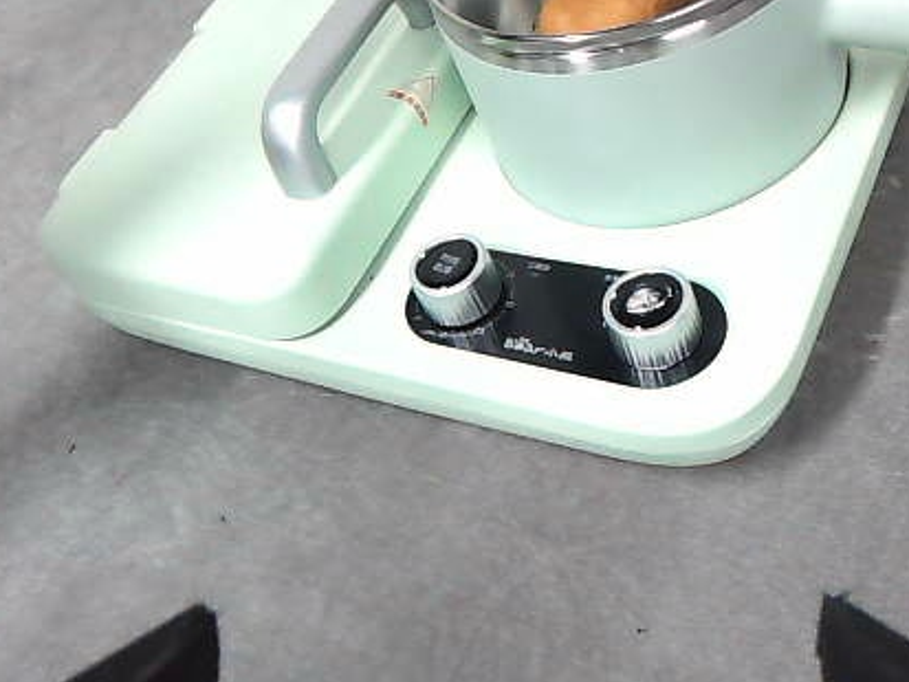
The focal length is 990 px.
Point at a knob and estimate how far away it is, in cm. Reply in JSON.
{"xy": [648, 306], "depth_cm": 35.5}
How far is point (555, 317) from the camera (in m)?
0.39
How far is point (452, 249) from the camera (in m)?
0.40
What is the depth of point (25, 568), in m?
0.47
